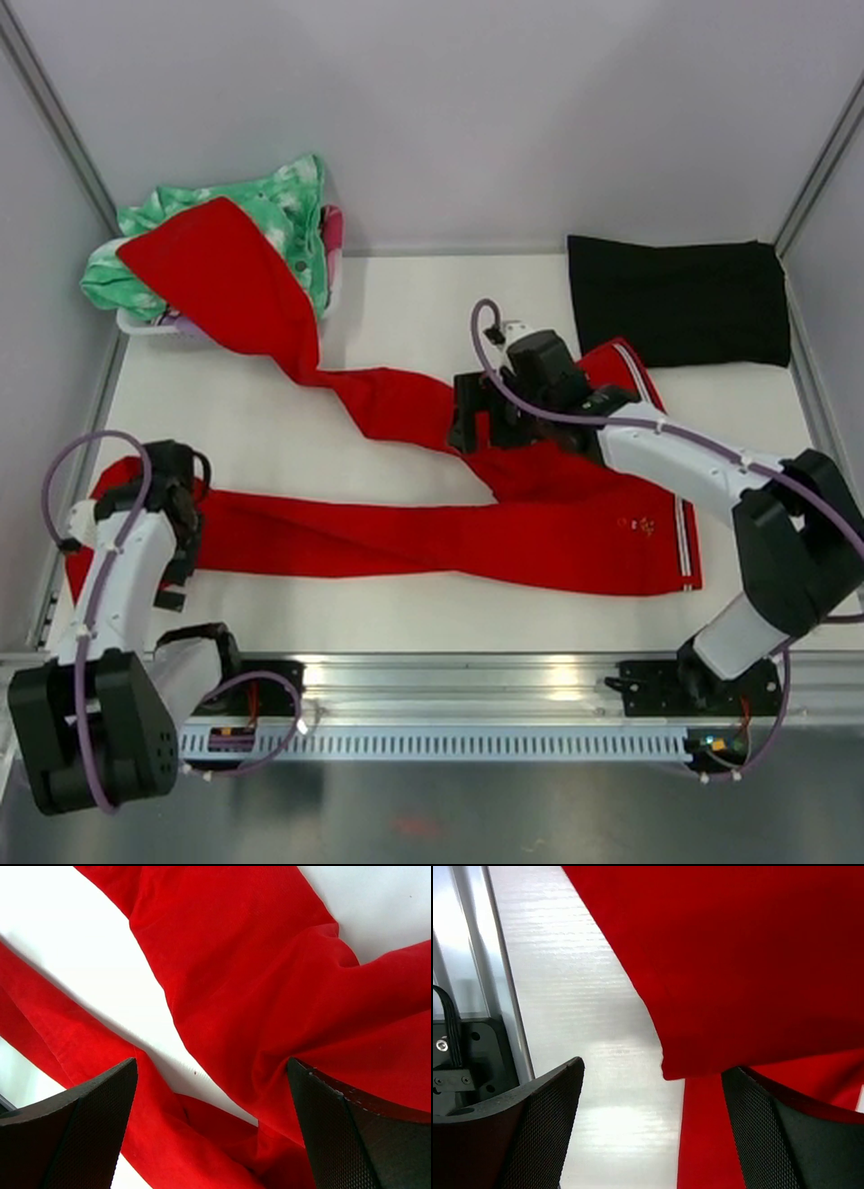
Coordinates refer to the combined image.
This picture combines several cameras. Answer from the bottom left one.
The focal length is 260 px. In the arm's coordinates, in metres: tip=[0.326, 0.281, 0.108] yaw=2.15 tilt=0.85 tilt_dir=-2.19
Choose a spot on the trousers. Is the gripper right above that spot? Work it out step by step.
Trousers: at (255, 987)
Where the gripper would land: (240, 1048)
Error right in the image ≈ 0.009 m
Error up in the image ≈ 0.047 m
Image right, in the arm's axes = (cos(yaw), sin(yaw)) = (cos(2.15), sin(2.15)) = (-0.547, 0.837)
Image up, in the arm's axes = (-sin(yaw), cos(yaw)) = (-0.837, -0.547)
Move = error right * image right + error up * image up = 0.009 * (-0.547, 0.837) + 0.047 * (-0.837, -0.547) = (-0.044, -0.018) m
Target = tip + move = (0.326, 0.281) + (-0.044, -0.018) = (0.282, 0.263) m
Length of the move = sqrt((-0.044)^2 + (-0.018)^2) = 0.048 m
Lined up (within 0.02 m)? 0.048 >= 0.02, so no
